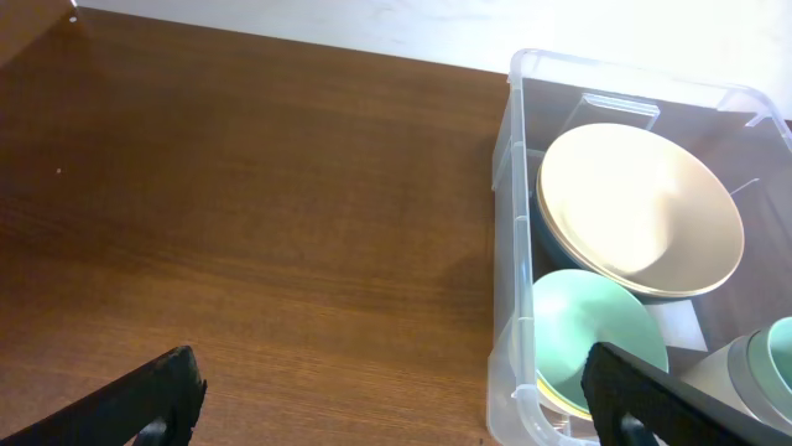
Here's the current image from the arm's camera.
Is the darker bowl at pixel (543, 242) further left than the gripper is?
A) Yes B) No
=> B
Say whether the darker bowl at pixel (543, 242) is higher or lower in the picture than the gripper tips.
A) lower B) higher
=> B
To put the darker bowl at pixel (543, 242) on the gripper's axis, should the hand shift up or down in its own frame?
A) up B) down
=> B
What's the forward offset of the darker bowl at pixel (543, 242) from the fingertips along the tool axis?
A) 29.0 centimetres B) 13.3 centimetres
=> A
